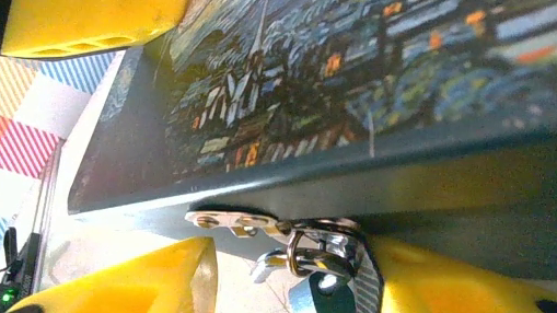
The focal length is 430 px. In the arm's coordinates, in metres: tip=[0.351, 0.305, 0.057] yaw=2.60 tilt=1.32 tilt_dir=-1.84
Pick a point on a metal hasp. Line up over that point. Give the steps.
Metal hasp: at (234, 221)
Going straight down, the gripper lands at: (285, 257)
Error right in the picture ≈ 0.007 m, after correcting for the viewing angle (in raw pixels, the point is left of the landing spot)
Error up in the picture ≈ 0.000 m
Picture right, in the arm's axes = (cos(yaw), sin(yaw)) = (cos(2.60), sin(2.60)) = (-0.857, 0.516)
Picture up, in the arm's axes = (-sin(yaw), cos(yaw)) = (-0.516, -0.857)
Move = error right * picture right + error up * picture up = 0.007 * (-0.857, 0.516) + 0.000 * (-0.516, -0.857) = (-0.006, 0.004) m
New position = tip + move = (0.351, 0.305) + (-0.006, 0.004) = (0.345, 0.309) m
Length of the move = sqrt((-0.006)^2 + 0.004^2) = 0.007 m
Already lined up (within 0.02 m)? 0.007 < 0.02, so yes
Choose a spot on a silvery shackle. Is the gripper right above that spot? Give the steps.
Silvery shackle: at (325, 265)
Going straight down, the gripper lands at: (285, 257)
Error right in the picture ≈ 0.011 m
Error up in the picture ≈ -0.004 m
Picture right, in the arm's axes = (cos(yaw), sin(yaw)) = (cos(2.60), sin(2.60)) = (-0.857, 0.516)
Picture up, in the arm's axes = (-sin(yaw), cos(yaw)) = (-0.516, -0.857)
Move = error right * picture right + error up * picture up = 0.011 * (-0.857, 0.516) + (-0.004) * (-0.516, -0.857) = (-0.007, 0.009) m
New position = tip + move = (0.351, 0.305) + (-0.007, 0.009) = (0.344, 0.314) m
Length of the move = sqrt((-0.007)^2 + 0.009^2) = 0.011 m
Lined up (within 0.02 m)? 0.011 < 0.02, so yes
